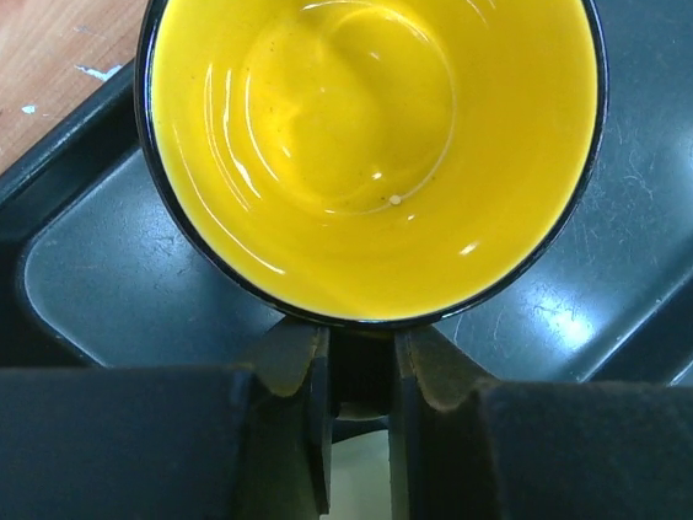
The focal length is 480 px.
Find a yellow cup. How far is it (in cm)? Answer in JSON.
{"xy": [374, 105], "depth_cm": 12.4}
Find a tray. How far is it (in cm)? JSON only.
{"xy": [84, 277], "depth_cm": 16.3}
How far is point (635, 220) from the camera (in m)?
0.22
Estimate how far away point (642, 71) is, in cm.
20.5
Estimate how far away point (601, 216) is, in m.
0.21
